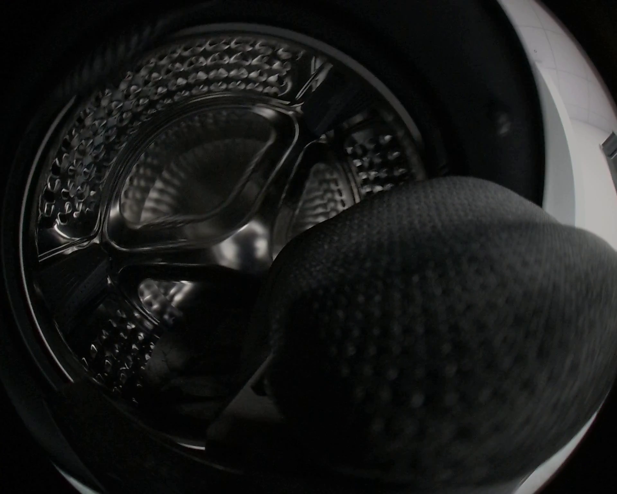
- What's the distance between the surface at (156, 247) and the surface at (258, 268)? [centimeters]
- 16.5cm
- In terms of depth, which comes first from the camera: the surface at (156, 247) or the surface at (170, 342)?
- the surface at (170, 342)
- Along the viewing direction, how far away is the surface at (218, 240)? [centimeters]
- 23.3cm
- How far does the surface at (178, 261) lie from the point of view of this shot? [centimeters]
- 21.6cm
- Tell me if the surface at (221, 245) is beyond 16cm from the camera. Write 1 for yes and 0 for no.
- 1
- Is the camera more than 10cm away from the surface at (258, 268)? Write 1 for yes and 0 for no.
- 1
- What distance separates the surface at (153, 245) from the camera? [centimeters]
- 19.8cm
